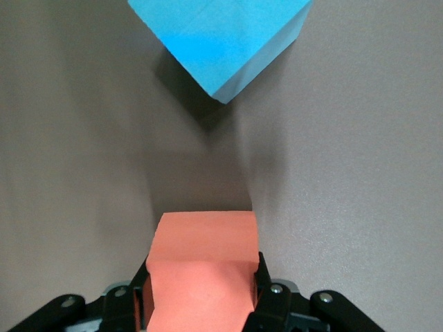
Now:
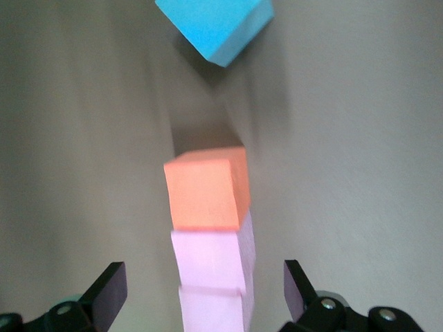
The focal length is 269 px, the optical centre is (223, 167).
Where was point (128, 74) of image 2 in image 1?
[87, 110]
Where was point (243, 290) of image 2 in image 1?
out of view
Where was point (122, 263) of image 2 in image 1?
on the gripper
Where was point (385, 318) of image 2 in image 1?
on the gripper
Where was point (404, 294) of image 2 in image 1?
out of view
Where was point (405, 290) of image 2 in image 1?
out of view
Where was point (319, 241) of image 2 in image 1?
out of view
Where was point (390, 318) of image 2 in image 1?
on the gripper
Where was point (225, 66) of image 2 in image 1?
[230, 101]
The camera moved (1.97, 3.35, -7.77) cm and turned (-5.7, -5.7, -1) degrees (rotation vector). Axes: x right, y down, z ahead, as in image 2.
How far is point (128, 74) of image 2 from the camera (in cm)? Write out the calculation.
Match in image 1: (87, 110)
Lens distortion: small
Corrected for the turn = (87, 110) rotated by (5.7, 5.7, 1) degrees = (117, 82)
Shift in x = 117 − 128 = -11 px
Pixels from centre = 117 − 223 = -106 px
Depth = (focal length × move right − pixels from centre × move ahead) / shift = (269 × 1.97 − (-106) × (-7.77)) / (-11) = (529.93 − 823.62) / (-11) = -293.69 / (-11) = 26.7 cm
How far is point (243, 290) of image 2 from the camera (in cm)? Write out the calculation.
Match in image 1: out of view, so can't triangulate
Depth by eye ≈ 23.1 cm
